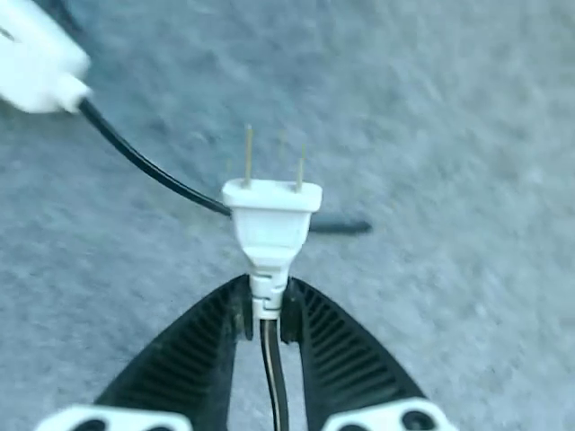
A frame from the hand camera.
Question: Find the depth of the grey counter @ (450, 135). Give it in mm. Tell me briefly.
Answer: The depth is 173 mm.

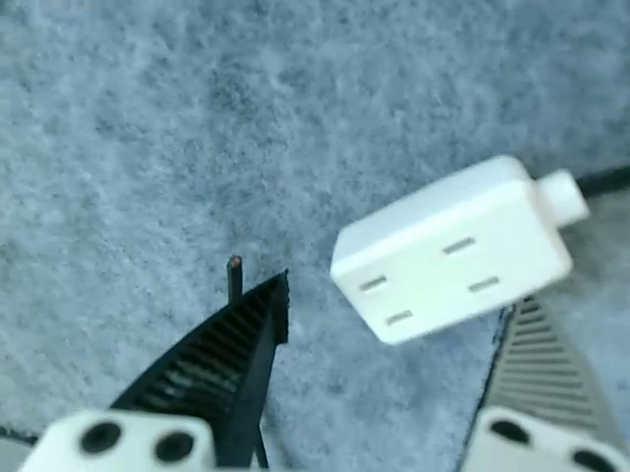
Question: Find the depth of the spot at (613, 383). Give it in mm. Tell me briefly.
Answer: The depth is 139 mm.

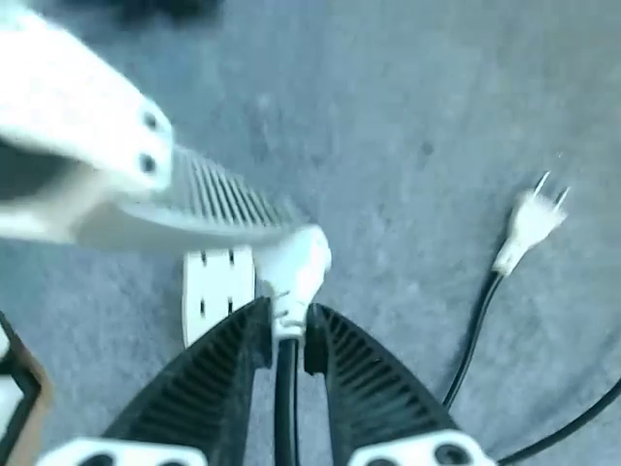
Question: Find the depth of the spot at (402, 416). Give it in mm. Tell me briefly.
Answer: The depth is 85 mm.

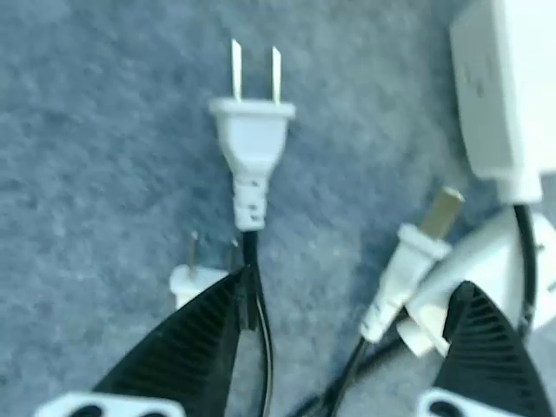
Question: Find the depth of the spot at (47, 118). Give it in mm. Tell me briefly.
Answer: The depth is 110 mm.

